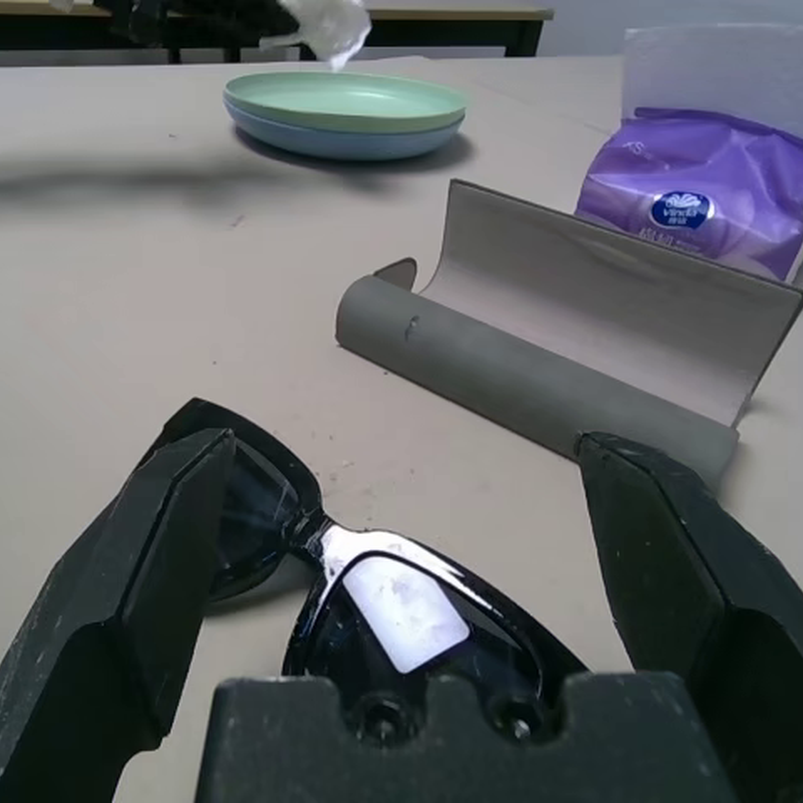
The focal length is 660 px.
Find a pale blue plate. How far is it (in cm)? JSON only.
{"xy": [345, 146], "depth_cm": 45.1}
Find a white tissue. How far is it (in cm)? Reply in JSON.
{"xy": [795, 79], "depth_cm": 32.2}
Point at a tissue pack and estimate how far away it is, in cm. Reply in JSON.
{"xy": [720, 168], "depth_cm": 34.8}
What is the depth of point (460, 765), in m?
0.05
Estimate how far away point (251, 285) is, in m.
0.31
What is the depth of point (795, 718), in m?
0.07
